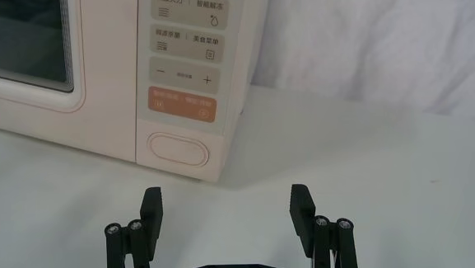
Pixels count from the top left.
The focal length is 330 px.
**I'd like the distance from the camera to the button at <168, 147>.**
29.3 cm.

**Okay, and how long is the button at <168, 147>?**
5.8 cm.

